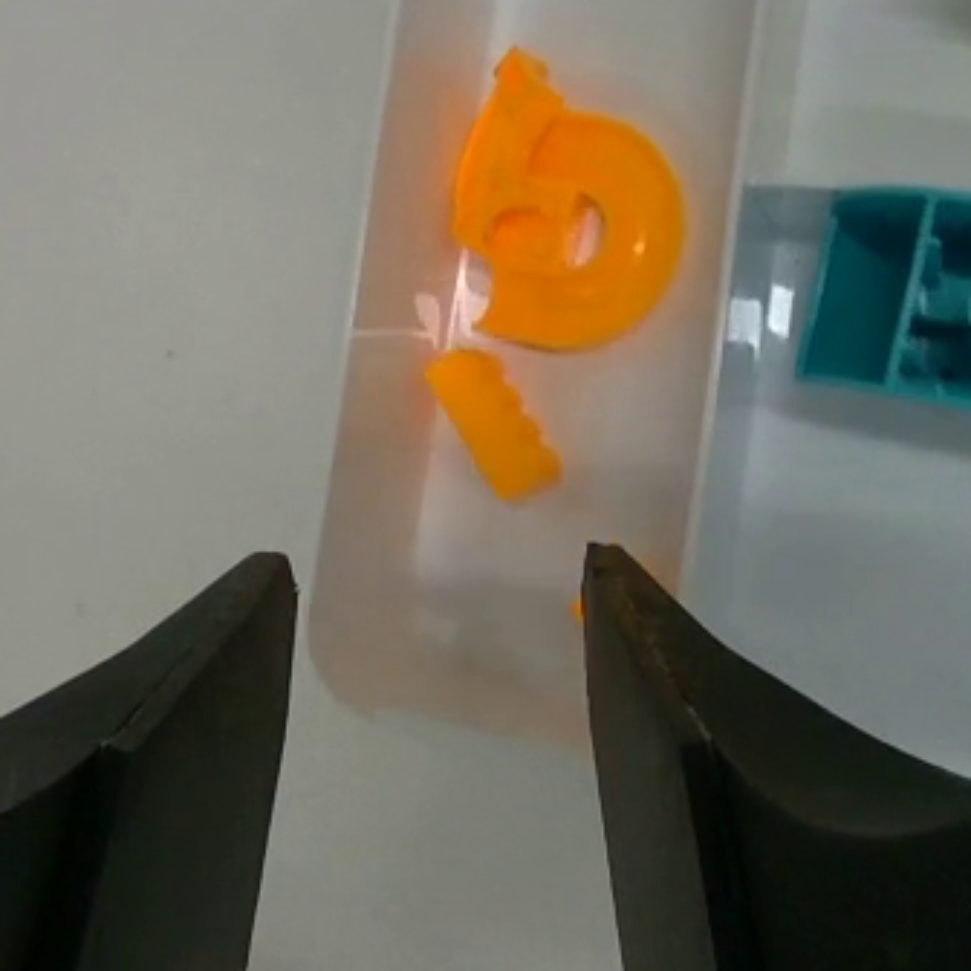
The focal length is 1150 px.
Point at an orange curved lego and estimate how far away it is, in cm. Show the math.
Pixel: (544, 166)
Edge pixels: (458, 174), (678, 262)
Apparent size = √((678 − 458)² + (262 − 174)²) = 237 px
Actual size ≈ 4.9 cm
Distance = focal length × actual size / apparent size = 1150 × 4.9 / 237 = 23.8 cm
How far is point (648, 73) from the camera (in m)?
0.233
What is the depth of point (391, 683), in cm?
25.1
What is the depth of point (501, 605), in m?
0.241
